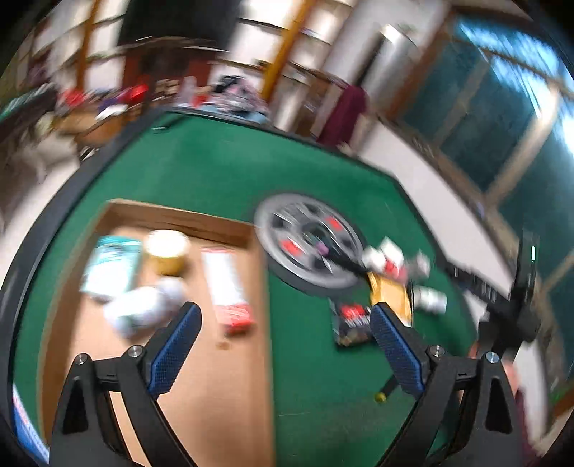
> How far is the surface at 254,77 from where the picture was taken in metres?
Its depth is about 1.680 m.
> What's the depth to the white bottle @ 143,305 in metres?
It's 0.159 m away.
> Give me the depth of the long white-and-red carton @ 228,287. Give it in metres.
That's 0.212 m.
